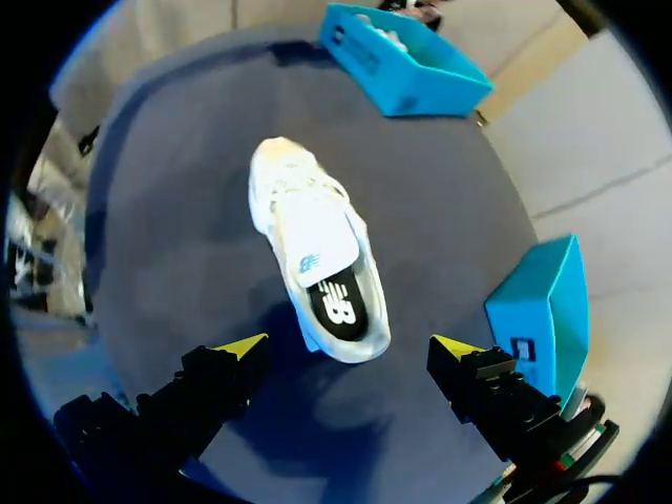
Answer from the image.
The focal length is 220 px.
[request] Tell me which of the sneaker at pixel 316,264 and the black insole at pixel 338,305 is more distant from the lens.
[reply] black insole
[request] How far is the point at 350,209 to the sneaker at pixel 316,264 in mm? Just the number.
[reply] 67
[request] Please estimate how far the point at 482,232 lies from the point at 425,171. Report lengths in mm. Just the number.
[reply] 168
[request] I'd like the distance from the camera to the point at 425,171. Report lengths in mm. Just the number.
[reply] 372
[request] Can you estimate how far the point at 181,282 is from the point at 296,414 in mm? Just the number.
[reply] 235
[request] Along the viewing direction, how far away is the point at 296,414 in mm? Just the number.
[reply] 240
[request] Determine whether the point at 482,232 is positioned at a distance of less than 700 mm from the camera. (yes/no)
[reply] Yes.
